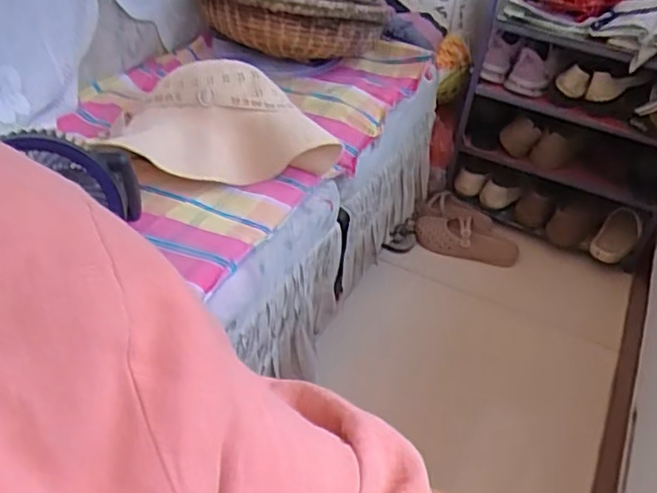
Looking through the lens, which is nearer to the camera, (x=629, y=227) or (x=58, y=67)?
(x=58, y=67)

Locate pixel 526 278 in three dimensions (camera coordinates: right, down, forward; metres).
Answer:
(0.507, 0.082, 1.623)

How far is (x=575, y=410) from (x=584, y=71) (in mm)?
833

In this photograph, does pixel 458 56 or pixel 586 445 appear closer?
pixel 586 445

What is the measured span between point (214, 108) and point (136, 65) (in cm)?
35.8

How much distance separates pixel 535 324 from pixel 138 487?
4.682ft

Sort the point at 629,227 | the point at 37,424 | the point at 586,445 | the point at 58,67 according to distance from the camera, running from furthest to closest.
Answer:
1. the point at 629,227
2. the point at 586,445
3. the point at 58,67
4. the point at 37,424

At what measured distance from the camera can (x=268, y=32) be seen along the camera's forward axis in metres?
1.123

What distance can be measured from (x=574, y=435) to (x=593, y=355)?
0.718ft

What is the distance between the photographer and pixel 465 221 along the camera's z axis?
167.7cm

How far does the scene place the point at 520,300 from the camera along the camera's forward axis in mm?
1541

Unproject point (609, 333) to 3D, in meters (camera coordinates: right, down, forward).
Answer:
(0.641, 0.198, 1.444)

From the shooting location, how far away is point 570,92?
1.631 meters

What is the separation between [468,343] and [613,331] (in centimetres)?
33.8

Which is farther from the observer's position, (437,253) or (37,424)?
(437,253)

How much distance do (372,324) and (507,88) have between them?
0.708 metres

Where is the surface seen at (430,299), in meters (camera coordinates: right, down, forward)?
(0.253, 0.131, 1.573)

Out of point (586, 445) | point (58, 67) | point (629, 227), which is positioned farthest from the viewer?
point (629, 227)

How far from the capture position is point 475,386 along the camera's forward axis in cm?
162.9

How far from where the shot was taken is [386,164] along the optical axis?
4.371 ft

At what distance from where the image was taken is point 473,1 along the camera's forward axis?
182.1 cm

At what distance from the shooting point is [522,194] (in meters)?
1.761

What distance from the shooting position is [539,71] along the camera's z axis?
1.610m
